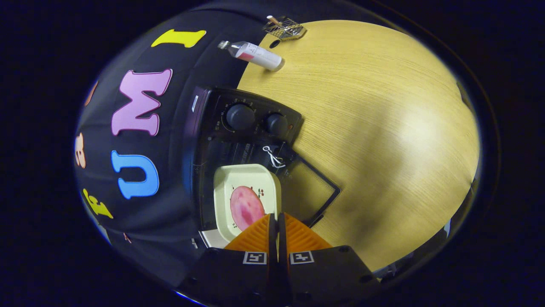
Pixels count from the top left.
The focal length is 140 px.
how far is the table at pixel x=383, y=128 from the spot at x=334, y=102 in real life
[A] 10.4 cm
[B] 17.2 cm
A
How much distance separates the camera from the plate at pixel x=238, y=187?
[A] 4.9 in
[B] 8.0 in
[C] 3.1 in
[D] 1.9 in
B
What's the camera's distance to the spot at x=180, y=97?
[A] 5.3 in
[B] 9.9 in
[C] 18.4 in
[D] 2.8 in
C
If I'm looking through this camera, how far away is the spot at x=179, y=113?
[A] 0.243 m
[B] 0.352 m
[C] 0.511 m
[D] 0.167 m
C
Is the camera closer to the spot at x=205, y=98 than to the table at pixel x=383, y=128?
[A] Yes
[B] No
A
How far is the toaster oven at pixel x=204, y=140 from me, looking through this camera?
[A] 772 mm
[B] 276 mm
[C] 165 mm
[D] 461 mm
C
